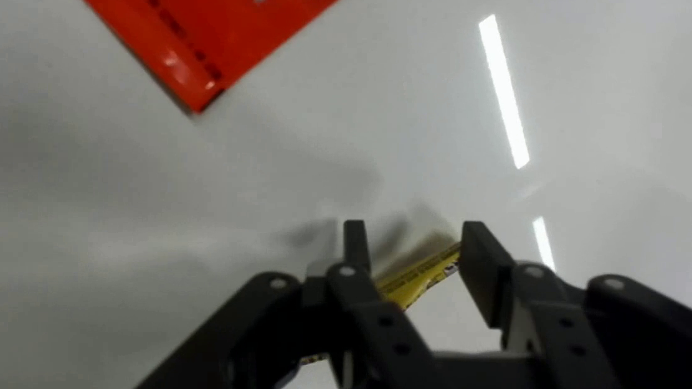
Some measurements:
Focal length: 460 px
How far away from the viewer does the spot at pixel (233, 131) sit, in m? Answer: 0.139
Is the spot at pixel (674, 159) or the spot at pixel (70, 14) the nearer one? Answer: spot at pixel (70, 14)
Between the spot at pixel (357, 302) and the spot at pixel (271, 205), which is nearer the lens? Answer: spot at pixel (357, 302)
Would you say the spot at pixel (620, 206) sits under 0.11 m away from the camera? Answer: no
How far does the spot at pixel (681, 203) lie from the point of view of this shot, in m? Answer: 0.284
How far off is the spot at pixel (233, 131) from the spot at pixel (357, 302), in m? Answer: 0.066
